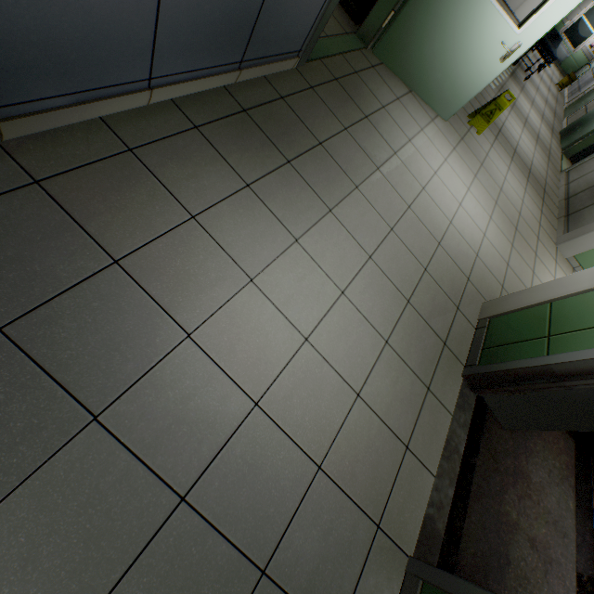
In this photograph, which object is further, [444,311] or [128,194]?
[444,311]

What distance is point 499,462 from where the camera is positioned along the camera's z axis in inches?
94.6

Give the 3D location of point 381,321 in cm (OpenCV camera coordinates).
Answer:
(65, 19, 226)

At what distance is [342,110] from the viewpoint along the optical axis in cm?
302

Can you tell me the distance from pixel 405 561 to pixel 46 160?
2.85m

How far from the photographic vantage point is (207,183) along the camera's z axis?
6.16 feet

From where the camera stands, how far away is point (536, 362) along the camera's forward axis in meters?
2.10

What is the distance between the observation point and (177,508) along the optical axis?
1246mm

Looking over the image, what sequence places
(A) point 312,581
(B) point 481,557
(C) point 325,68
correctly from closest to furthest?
(A) point 312,581 → (B) point 481,557 → (C) point 325,68

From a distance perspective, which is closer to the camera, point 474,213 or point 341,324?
point 341,324

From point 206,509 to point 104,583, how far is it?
0.39m

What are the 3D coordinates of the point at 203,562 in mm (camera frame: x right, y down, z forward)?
(-386, 1100, 1229)

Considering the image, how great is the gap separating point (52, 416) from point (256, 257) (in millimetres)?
1230

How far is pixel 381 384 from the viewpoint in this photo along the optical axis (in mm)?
2049

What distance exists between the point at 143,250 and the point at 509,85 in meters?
10.2

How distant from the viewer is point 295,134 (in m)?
2.50

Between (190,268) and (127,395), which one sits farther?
(190,268)

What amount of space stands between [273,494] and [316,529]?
0.30 meters

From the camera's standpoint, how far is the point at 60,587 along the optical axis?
1.01 meters

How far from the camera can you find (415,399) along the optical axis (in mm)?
2162

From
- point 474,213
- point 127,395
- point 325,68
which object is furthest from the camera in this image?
point 474,213

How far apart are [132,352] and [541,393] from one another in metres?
2.76

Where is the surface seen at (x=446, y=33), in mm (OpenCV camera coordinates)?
(1770, -3108, 3508)
